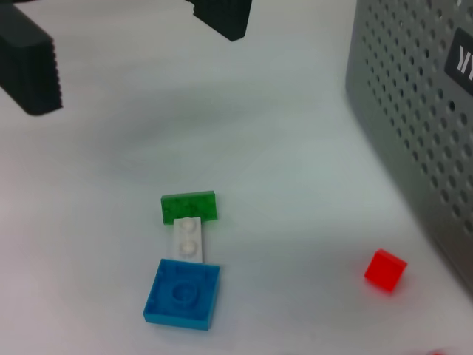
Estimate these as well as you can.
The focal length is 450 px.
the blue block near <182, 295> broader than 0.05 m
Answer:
no
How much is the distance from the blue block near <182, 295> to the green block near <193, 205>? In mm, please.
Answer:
58 mm
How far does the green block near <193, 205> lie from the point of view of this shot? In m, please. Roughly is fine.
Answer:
0.26 m
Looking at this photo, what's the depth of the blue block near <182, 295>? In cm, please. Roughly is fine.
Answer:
22 cm
